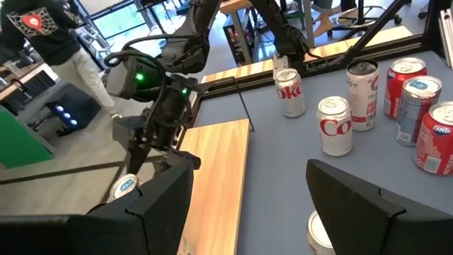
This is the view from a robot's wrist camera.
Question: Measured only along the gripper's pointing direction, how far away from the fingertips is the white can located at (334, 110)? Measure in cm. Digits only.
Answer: 32.9

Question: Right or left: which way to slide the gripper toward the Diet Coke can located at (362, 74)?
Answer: right

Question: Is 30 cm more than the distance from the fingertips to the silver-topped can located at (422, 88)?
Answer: No.

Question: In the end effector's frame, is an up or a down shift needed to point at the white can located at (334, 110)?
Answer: down

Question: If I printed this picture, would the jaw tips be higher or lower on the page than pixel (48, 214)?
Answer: Higher.

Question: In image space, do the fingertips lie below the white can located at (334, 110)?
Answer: Yes.

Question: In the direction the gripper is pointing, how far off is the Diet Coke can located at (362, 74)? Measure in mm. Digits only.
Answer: 361

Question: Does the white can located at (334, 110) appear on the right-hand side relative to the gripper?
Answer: Yes.

